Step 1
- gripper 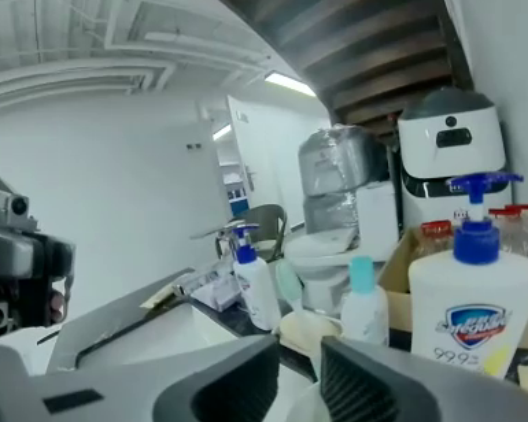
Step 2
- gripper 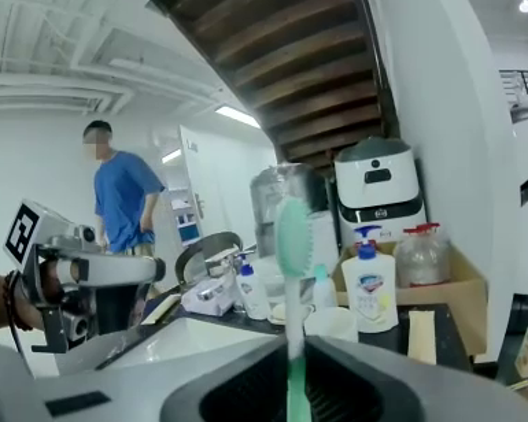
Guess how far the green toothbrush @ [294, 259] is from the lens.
0.3 feet
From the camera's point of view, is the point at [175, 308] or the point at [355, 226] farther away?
The point at [355, 226]
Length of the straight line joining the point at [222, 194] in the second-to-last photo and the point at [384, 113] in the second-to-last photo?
6.7 feet
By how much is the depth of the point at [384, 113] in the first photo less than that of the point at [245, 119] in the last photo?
5.3 feet
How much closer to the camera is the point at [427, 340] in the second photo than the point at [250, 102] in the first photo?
8.9 feet
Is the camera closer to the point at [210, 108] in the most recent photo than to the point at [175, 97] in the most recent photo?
No
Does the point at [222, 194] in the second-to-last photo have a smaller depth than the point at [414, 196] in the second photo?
No
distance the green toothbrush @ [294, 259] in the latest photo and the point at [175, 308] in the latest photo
2.4 feet
